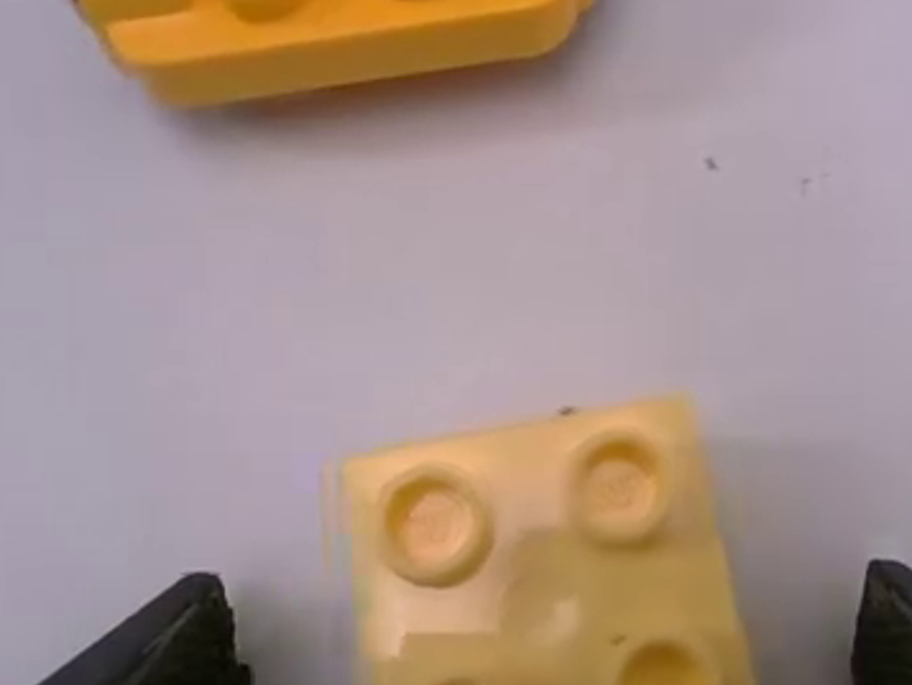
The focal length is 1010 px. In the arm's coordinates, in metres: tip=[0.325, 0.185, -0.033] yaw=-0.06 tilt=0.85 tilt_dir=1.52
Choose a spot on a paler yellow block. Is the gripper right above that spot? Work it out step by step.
Paler yellow block: pixel (555, 668)
Spot straight below the gripper: (546, 627)
Gap right in the image ≈ 0.001 m
Gap up in the image ≈ -0.004 m
Image right, in the arm's axes = (cos(yaw), sin(yaw)) = (cos(-0.06), sin(-0.06)) = (0.998, -0.060)
Image up, in the arm's axes = (-sin(yaw), cos(yaw)) = (0.060, 0.998)
Move = gap right · image right + gap up · image up = 0.001 · (0.998, -0.060) + (-0.004) · (0.060, 0.998) = (0.001, -0.004) m
Target = tip + move = (0.325, 0.185) + (0.001, -0.004) = (0.326, 0.181) m
Distance to move = √(0.001² + (-0.004)²) = 0.004 m
Lined up (within 0.02 m)? 0.004 < 0.02, so yes
